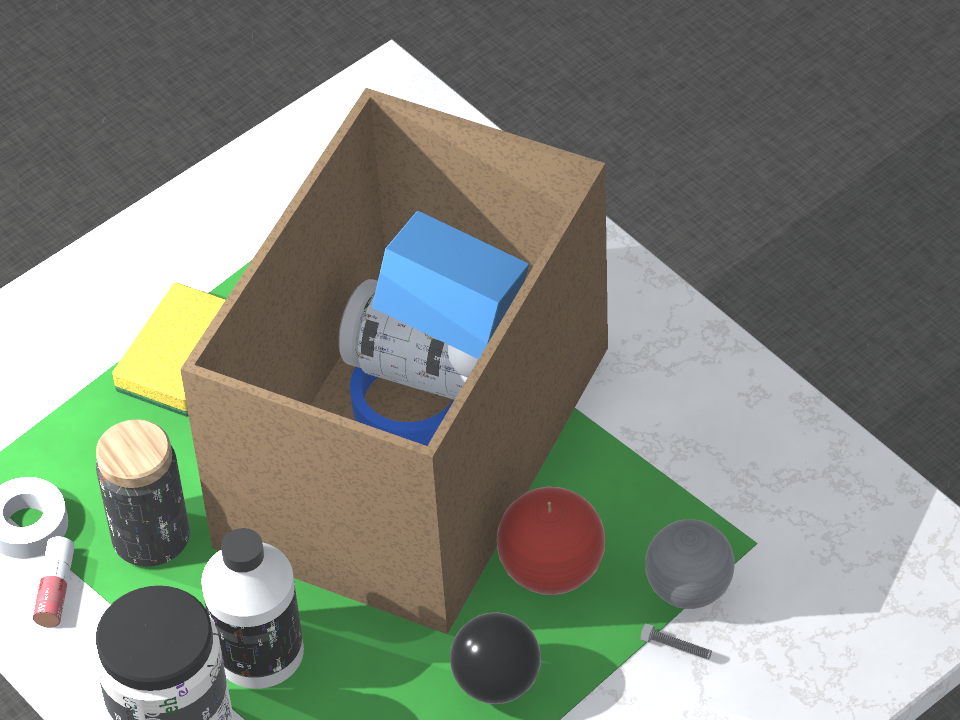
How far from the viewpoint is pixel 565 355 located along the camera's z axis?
2507 mm

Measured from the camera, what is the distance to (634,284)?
265.7 centimetres

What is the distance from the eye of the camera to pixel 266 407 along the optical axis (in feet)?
7.62

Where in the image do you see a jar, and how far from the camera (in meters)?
(161, 658), 2.275 meters

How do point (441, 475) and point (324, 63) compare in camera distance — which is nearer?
point (441, 475)

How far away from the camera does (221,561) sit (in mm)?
2355

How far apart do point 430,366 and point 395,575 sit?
0.18 metres

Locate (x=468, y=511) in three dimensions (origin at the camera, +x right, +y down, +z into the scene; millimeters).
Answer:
(-8, 111, 2399)

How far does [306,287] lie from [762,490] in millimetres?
385

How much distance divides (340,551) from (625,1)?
4.808 feet

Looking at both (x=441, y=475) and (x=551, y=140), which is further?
(x=551, y=140)

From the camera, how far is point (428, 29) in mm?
3741

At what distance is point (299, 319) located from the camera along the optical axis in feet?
8.22

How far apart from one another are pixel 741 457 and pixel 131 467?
479 mm

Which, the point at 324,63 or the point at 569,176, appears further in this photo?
the point at 324,63

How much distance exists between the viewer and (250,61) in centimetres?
372.1

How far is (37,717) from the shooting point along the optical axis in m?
3.18

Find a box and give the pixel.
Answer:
[447, 283]

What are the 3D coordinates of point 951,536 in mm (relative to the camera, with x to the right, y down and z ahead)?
(359, 134, 2488)
